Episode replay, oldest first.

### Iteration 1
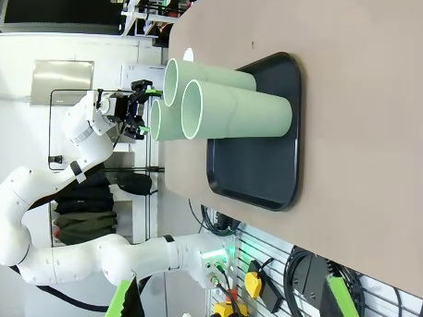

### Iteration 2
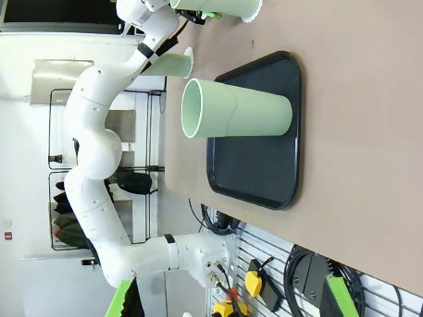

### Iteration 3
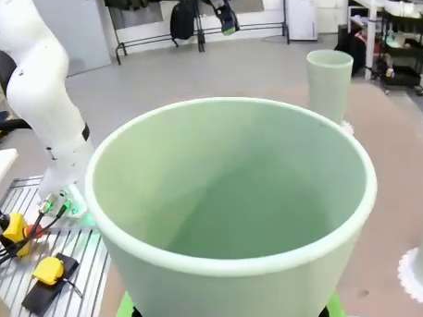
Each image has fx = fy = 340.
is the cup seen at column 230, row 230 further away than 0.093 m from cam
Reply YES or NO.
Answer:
YES
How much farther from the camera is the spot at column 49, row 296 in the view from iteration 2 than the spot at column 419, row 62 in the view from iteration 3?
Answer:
1.32 m
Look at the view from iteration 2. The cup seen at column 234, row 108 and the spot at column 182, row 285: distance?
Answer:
3.70 m
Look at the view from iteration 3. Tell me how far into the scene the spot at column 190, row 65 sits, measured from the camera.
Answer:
3.45 m
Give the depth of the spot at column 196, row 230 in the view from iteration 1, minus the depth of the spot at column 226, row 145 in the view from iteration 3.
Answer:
3.10 m
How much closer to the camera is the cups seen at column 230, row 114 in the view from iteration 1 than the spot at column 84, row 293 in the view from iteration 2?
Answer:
3.47 m
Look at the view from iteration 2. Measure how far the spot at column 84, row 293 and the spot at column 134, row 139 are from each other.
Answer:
2.15 m
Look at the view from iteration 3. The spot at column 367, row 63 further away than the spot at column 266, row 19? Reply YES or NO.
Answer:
NO
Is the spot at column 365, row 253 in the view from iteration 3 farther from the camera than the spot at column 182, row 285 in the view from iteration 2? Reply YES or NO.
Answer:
NO
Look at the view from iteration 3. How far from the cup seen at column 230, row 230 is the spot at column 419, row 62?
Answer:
3.07 m
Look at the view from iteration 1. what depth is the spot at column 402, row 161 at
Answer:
0.33 m
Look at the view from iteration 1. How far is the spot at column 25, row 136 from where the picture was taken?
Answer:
3.89 m
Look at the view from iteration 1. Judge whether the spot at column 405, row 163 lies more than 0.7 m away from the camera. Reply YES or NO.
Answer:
NO
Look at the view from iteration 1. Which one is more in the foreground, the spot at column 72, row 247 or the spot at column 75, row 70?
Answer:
The spot at column 72, row 247
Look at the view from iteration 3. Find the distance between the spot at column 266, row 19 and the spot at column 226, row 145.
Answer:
4.08 m
